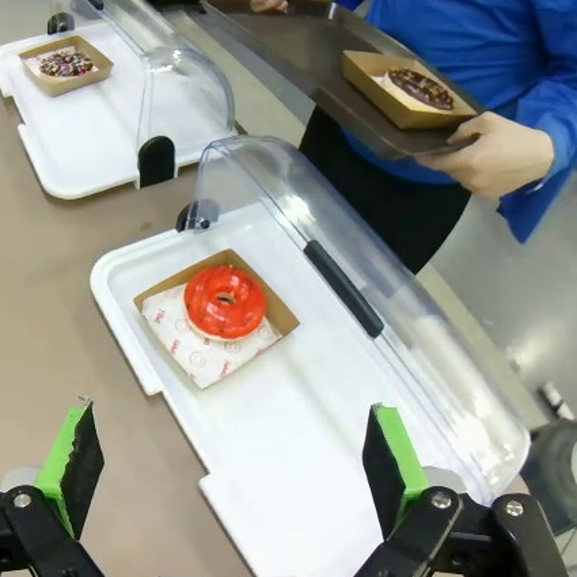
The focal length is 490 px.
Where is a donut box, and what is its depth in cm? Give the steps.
Pixel: (208, 360)
Endpoints: (164, 348), (264, 282)
Apparent span = sqrt((264 - 164)^2 + (348 - 282)^2) = 120 px
Physical span ≈ 13.6 cm
Distance from the camera = focal length * physical span / apparent span = 490 * 13.6 / 120 = 55.5 cm
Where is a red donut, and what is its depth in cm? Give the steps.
Pixel: (226, 304)
Endpoints: (185, 303), (265, 303)
Apparent span = 265 - 185 = 80 px
Physical span ≈ 8.9 cm
Distance from the camera = focal length * physical span / apparent span = 490 * 8.9 / 80 = 54.5 cm
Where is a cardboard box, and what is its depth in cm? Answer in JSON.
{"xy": [53, 84], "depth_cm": 74.4}
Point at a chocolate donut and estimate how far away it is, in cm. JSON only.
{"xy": [416, 84], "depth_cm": 49.4}
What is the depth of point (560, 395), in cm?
167.3
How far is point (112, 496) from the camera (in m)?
0.438
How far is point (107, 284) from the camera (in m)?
0.548
